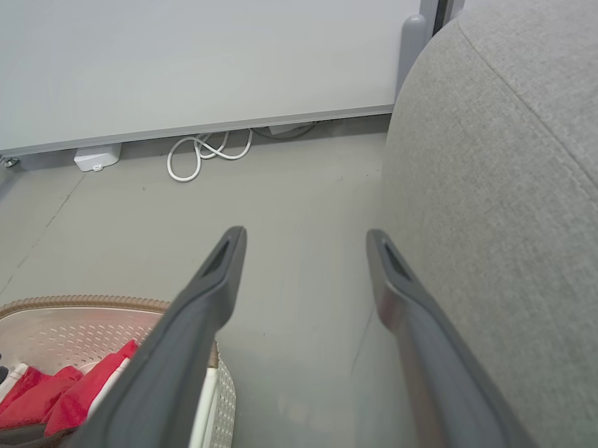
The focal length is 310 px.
Would you say the spot at (37, 317) or the spot at (494, 25) is farther from the camera? Answer in a sentence. Between the spot at (37, 317) and the spot at (494, 25), the more distant from the lens is the spot at (37, 317).
Depth-wise, how much farther is the spot at (433, 129) than the spot at (179, 360)? Answer in a sentence. The depth of the spot at (433, 129) exceeds that of the spot at (179, 360) by 5.8 in.
between the spot at (357, 430) and the spot at (187, 157) which is further from camera
Answer in a sentence. Of the spot at (357, 430) and the spot at (187, 157), the one sitting further away is the spot at (187, 157).
Check: the spot at (306, 396) nearer than 12 in to camera? Yes or no? No.
